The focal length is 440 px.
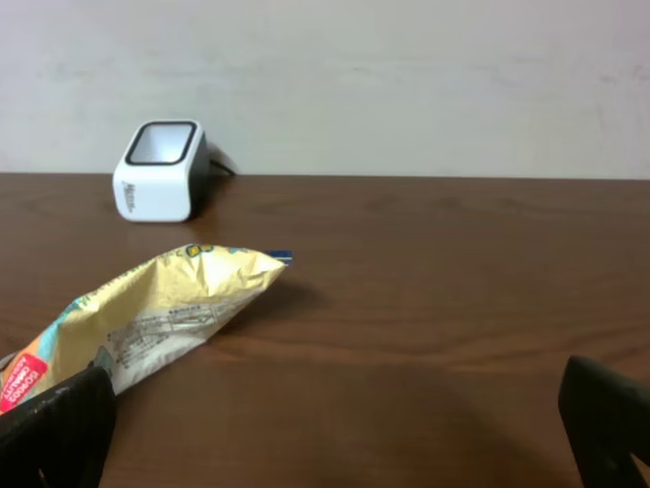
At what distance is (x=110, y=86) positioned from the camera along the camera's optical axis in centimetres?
58.0

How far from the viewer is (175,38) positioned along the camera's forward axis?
541 mm

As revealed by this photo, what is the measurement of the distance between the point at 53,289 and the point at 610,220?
0.579m

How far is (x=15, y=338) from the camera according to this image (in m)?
0.354

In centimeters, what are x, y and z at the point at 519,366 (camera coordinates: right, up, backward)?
(13.8, -8.7, -31.0)

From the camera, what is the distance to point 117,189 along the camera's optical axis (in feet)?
1.607

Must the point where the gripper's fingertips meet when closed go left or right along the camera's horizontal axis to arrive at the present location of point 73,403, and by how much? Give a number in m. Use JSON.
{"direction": "left", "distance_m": 0.046}

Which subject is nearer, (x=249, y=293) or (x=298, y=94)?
(x=249, y=293)

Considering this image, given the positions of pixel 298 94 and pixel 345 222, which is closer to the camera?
pixel 345 222

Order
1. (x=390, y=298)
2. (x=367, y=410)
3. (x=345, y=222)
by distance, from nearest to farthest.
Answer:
(x=367, y=410)
(x=390, y=298)
(x=345, y=222)

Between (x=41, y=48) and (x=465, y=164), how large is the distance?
0.574 metres

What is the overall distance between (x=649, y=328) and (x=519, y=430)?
158 millimetres

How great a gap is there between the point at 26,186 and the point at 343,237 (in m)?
0.467

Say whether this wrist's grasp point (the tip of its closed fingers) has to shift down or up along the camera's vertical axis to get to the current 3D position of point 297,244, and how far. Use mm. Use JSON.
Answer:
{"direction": "up", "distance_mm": 34}

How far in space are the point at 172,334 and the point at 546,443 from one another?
0.251 m

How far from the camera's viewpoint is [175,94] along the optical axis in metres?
0.577

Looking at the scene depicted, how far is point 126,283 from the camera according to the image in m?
0.266

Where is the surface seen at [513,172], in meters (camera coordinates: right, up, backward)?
(0.256, 0.096, -0.591)

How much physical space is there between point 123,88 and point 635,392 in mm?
640

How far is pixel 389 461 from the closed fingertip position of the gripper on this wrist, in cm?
18.7

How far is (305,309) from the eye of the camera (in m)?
0.372

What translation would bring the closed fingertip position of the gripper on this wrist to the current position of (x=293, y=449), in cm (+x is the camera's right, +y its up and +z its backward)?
(-1.9, -8.9, -16.8)

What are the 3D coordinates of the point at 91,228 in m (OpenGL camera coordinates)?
(-0.268, 0.018, -0.504)

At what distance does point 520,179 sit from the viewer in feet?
1.897

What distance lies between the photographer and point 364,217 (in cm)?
50.4

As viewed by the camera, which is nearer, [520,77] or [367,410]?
[367,410]

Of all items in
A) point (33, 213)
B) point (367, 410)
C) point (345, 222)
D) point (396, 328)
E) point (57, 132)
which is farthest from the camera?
point (57, 132)
